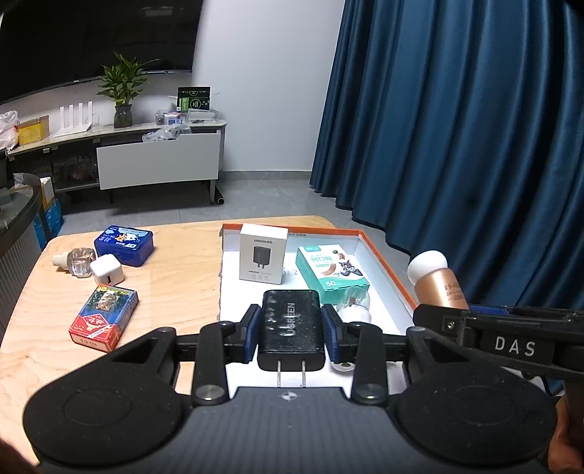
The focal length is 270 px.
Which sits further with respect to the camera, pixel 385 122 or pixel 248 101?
pixel 248 101

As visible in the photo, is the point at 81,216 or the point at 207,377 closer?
the point at 207,377

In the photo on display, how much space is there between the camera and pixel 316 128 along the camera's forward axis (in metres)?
1.823

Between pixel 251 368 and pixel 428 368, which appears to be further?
pixel 251 368

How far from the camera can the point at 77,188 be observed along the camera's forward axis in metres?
1.071

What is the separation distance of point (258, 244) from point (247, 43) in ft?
5.265

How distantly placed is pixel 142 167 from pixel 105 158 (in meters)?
0.197

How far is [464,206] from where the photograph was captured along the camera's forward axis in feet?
3.151

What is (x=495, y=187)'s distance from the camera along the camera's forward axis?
816mm

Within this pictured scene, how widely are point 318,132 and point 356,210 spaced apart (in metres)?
0.722

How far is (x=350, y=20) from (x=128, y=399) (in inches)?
76.79

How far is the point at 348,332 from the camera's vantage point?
10.9 centimetres

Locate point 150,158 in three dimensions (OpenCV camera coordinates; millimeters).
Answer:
(-655, -421, 1097)

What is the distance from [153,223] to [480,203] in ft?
4.888

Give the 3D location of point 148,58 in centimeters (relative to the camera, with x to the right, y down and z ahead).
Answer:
(-80.3, -107.7, 109.1)

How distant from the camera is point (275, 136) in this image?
176.1 cm

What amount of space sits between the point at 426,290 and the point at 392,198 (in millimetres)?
1309

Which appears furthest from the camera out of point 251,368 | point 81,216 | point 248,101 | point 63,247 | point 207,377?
point 248,101

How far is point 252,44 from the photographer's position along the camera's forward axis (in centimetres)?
131.6

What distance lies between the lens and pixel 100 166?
0.985 metres

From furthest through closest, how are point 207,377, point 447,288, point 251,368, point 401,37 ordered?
point 401,37
point 251,368
point 447,288
point 207,377

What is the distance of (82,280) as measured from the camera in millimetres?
309

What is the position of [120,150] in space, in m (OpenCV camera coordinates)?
(-0.777, -0.448, 1.003)
